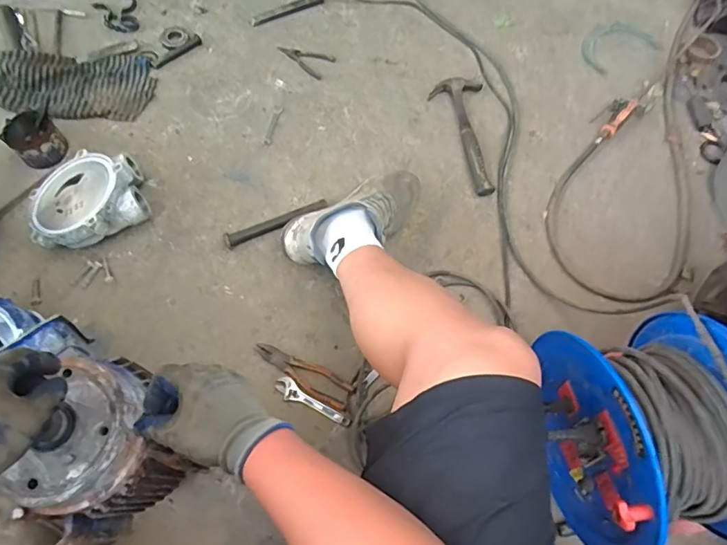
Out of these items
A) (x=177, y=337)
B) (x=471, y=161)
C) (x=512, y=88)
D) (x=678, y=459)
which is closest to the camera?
(x=678, y=459)

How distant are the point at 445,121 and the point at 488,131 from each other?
0.328 feet

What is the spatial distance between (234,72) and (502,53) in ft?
2.223

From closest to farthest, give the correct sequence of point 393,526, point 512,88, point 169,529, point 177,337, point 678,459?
point 393,526, point 678,459, point 169,529, point 177,337, point 512,88

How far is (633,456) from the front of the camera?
22.89 inches

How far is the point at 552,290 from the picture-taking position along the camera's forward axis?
100.2 cm

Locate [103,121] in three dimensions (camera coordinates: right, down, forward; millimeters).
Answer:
(-609, -354, 1111)

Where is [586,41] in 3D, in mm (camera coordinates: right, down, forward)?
(574, -595, 1291)

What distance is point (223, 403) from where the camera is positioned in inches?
18.56

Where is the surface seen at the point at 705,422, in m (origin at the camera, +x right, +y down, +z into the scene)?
(0.402, 0.177, 0.598)

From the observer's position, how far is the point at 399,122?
1.144m

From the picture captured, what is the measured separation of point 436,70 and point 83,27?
3.071ft

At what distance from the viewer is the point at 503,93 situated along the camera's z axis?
1183 mm

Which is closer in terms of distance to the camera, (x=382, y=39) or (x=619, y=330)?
(x=619, y=330)

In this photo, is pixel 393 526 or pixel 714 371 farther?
pixel 714 371

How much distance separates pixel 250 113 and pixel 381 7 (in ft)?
1.592

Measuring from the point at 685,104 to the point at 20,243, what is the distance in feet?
5.041

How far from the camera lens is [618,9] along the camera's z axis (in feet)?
4.404

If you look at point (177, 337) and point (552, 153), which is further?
point (552, 153)

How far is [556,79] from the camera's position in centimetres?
123.1

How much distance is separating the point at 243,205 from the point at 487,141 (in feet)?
1.861

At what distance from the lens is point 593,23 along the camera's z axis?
131.7 centimetres

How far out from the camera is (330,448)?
846 millimetres
